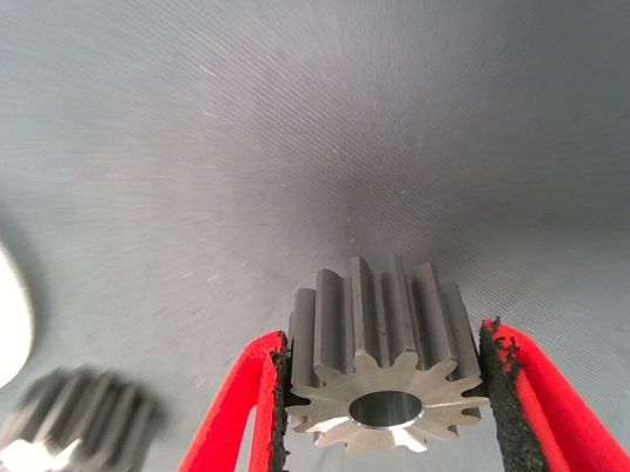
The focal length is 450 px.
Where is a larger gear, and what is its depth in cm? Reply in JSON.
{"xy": [386, 367], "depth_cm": 8.0}
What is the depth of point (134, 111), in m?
0.11
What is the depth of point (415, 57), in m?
0.10
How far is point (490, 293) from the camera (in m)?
0.14
